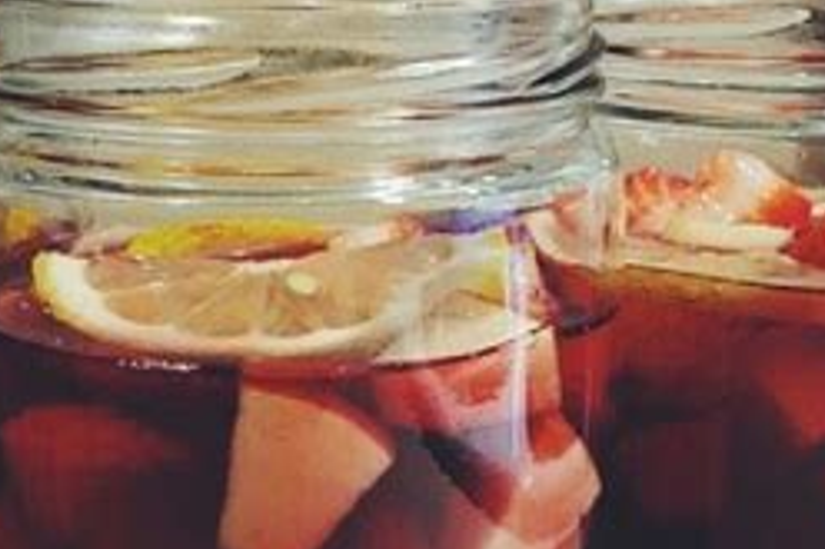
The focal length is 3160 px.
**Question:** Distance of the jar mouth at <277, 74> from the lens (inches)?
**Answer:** 16.0 inches

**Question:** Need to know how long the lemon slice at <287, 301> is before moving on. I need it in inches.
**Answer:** 2.3 inches

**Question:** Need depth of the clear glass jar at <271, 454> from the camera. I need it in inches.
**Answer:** 15.4 inches

